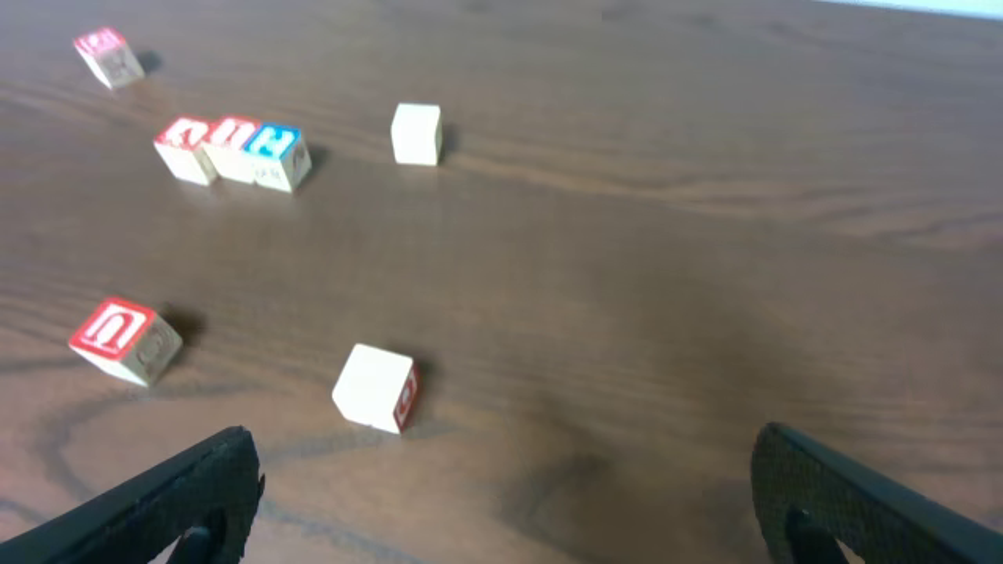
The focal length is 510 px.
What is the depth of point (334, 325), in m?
0.291
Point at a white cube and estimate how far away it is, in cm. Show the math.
Location: (373, 394)
Edge pixels: (365, 423), (387, 351)
Size in the image = sqrt((387 - 365)^2 + (423 - 351)^2) = 75 px
Physical size: about 3.7 cm
Distance from the camera = focal length * physical size / size in the image = 510 * 3.7 / 75 = 25.2 cm
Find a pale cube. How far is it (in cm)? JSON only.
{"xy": [127, 339], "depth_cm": 25.0}
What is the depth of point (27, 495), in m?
0.235
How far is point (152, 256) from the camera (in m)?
0.317
